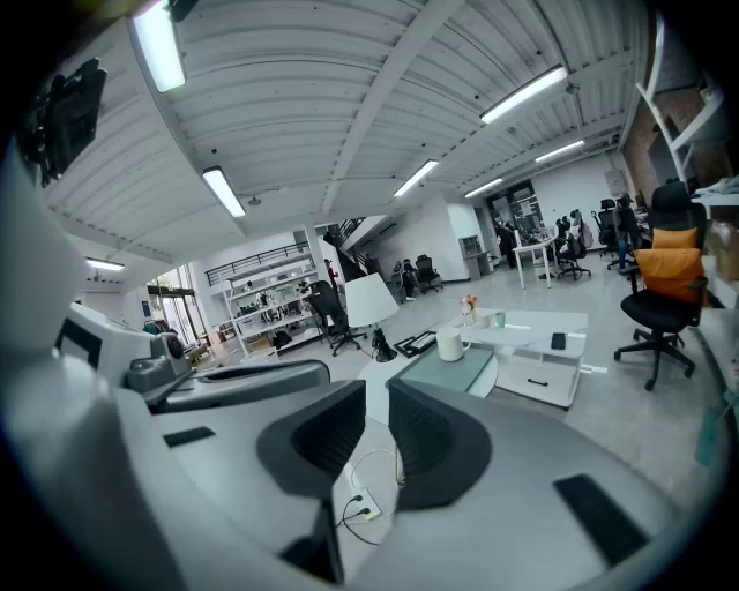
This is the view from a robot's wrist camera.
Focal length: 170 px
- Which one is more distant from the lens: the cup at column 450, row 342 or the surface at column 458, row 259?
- The surface at column 458, row 259.
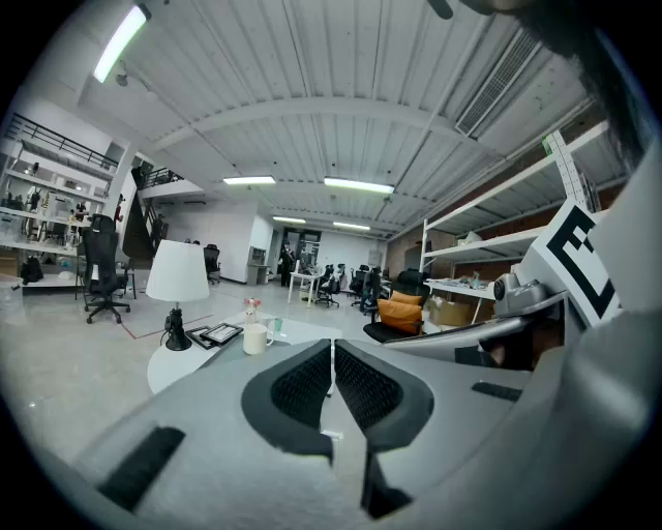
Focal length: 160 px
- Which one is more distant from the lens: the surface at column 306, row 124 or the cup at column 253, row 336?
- The surface at column 306, row 124.
